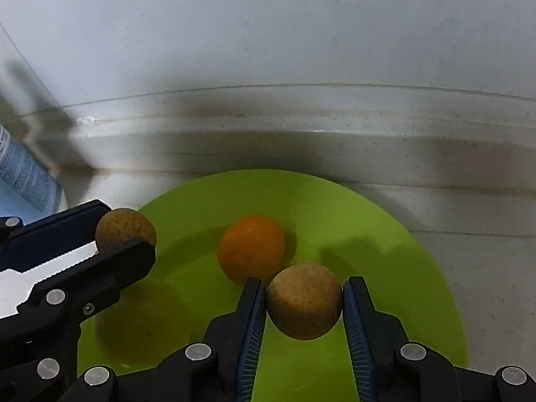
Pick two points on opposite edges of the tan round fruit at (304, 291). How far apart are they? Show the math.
Physical size ≈ 2.7 cm
Edges: (304, 262), (304, 339)
Size in the image = 339 − 262 = 77 px
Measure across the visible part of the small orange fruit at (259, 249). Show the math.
Physical size ≈ 3.4 cm
Edges: (217, 249), (284, 249)
Size in the image = 284 − 217 = 67 px
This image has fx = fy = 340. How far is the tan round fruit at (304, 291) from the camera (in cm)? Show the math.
Depth = focal length × physical size / size in the image = 340 × 2.7 / 77 = 11.9 cm
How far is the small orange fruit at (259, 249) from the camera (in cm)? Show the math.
Depth = focal length × physical size / size in the image = 340 × 3.4 / 67 = 17.3 cm
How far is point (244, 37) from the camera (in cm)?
14.9
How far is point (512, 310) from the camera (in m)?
0.150
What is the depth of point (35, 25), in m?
0.144
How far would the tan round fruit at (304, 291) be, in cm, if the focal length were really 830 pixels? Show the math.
Depth = focal length × physical size / size in the image = 830 × 2.7 / 77 = 29.1 cm
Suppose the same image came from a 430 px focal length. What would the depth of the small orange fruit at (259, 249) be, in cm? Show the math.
Depth = focal length × physical size / size in the image = 430 × 3.4 / 67 = 21.8 cm
